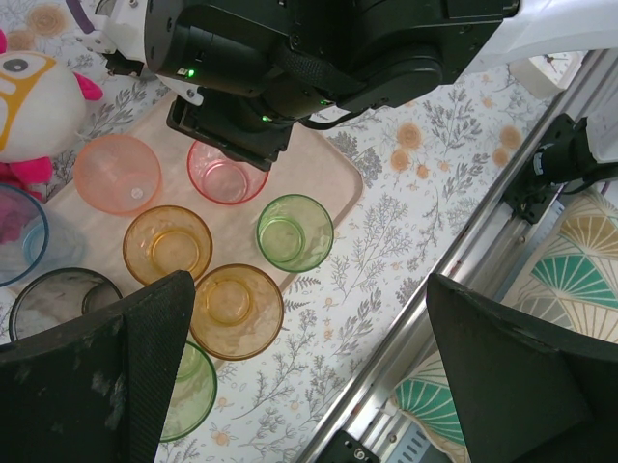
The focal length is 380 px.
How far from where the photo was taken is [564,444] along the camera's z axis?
70 mm

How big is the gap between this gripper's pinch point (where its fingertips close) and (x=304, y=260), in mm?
294

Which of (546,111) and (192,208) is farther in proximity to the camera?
(546,111)

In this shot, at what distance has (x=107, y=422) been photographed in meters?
0.087

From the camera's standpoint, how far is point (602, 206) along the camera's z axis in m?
0.505

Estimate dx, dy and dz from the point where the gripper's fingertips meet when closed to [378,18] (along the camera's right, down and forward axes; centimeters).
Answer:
(3.2, -11.6, 2.2)

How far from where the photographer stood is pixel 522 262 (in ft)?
1.890

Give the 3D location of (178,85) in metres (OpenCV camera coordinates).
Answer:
(-0.093, -0.108, 0.275)

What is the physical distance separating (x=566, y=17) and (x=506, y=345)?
175mm

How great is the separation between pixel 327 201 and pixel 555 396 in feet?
1.452

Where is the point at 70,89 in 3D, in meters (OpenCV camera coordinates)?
(-0.247, -0.150, 0.392)

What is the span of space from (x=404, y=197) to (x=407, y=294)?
0.137 meters

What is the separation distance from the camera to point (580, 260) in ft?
1.505

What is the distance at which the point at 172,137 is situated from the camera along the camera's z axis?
0.465m

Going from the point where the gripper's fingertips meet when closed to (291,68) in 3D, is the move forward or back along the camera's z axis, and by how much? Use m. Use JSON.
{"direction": "forward", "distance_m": 0.047}

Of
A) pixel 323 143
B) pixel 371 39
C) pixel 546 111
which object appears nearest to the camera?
pixel 371 39

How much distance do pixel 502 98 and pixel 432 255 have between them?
289 millimetres

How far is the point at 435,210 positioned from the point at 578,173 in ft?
0.671

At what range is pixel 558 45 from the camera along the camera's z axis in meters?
0.199

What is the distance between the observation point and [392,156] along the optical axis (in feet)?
1.777

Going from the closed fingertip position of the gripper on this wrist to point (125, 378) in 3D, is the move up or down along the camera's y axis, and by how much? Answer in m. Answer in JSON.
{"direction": "down", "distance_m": 0.018}

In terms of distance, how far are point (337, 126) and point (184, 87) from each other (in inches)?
11.19

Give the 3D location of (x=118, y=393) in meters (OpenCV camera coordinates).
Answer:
(-0.046, 0.039, 0.092)

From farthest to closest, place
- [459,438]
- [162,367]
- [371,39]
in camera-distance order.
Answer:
[459,438] → [371,39] → [162,367]

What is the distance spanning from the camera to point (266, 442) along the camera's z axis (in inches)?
17.99

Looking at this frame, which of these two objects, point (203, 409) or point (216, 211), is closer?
point (203, 409)
